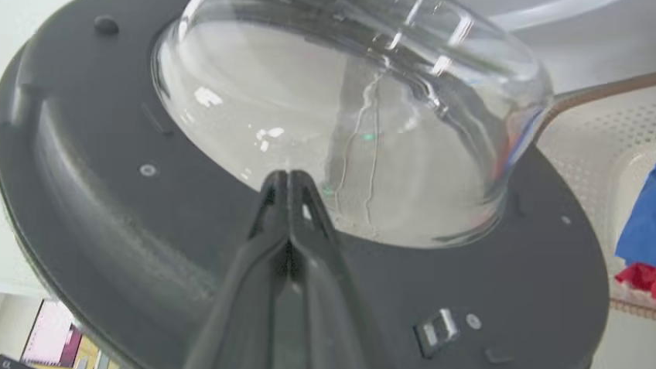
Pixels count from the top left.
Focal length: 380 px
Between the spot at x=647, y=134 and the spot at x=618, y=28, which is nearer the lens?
The spot at x=618, y=28.

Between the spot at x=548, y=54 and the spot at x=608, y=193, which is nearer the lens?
The spot at x=548, y=54.

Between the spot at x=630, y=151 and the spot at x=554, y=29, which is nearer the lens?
The spot at x=554, y=29.

